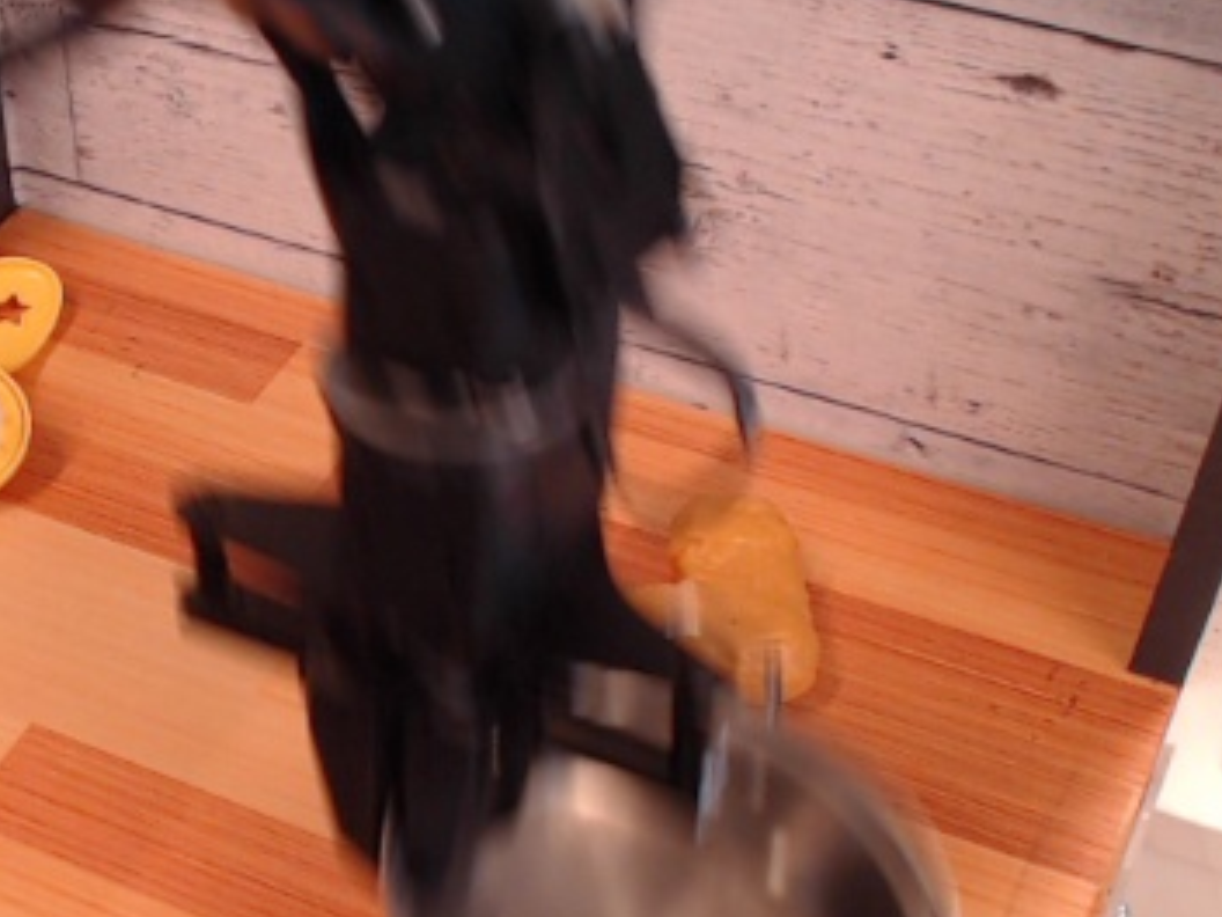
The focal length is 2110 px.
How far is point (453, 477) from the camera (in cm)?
32.1
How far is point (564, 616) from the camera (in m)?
0.342
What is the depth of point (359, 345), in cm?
31.5
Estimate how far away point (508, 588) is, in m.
0.337
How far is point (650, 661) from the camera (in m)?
0.334
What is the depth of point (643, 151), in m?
0.298
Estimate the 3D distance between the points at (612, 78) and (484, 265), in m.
0.030
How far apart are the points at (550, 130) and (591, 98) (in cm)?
1.0
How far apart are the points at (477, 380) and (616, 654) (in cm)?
5.5
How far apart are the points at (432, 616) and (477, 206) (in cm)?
7.8
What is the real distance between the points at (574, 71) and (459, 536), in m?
0.081
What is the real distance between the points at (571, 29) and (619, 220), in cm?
4.0
